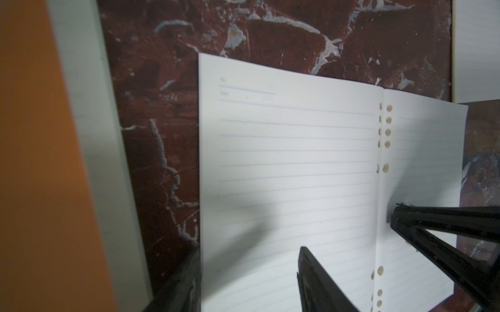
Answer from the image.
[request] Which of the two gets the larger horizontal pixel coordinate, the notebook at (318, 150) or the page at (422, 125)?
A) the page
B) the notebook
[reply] A
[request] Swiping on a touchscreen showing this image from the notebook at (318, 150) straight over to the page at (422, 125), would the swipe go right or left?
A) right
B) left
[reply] A
